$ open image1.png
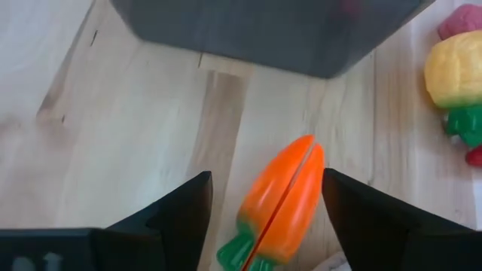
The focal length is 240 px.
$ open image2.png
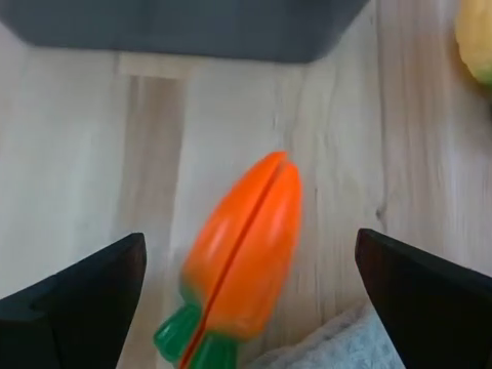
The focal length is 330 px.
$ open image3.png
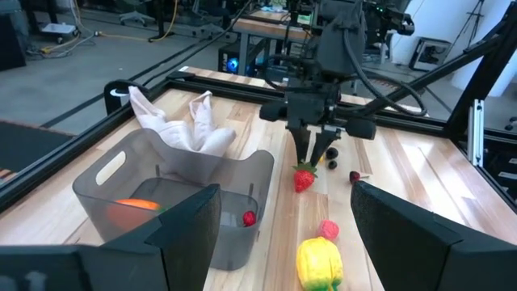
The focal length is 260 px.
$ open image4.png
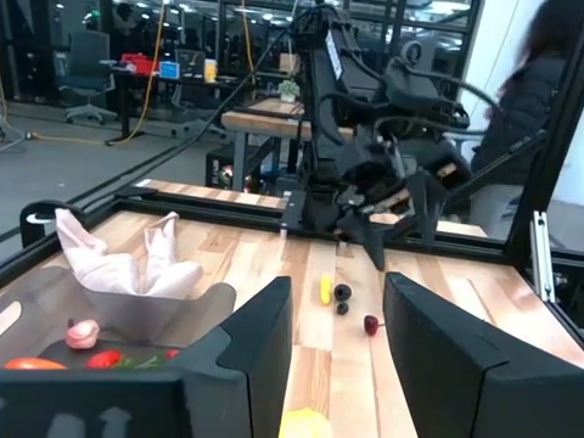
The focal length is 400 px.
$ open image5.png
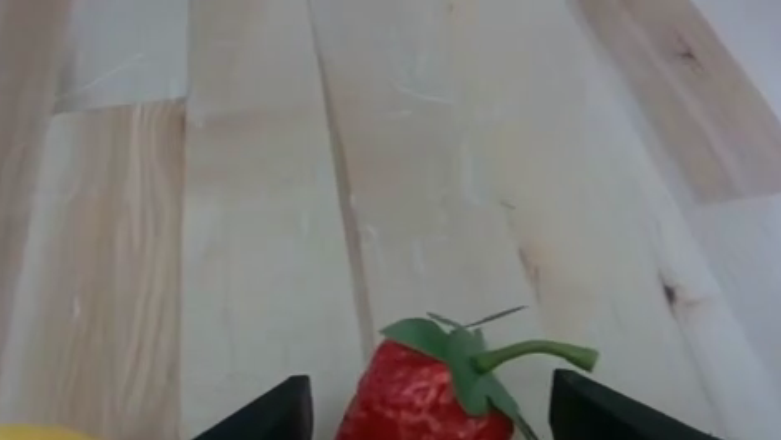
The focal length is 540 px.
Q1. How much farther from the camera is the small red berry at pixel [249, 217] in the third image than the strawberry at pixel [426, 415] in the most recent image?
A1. 235 mm

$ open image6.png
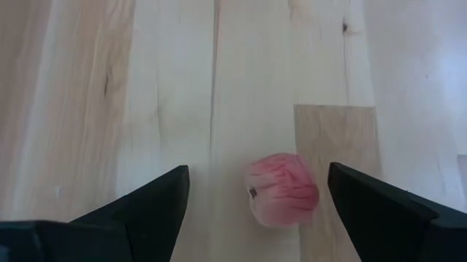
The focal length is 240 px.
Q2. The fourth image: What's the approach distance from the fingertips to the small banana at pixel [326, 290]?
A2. 385 mm

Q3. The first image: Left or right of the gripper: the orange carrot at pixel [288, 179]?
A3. Right

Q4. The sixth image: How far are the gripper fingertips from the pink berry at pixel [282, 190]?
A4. 18 mm

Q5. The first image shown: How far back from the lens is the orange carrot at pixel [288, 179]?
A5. 132 mm

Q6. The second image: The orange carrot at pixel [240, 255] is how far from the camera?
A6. 118 mm

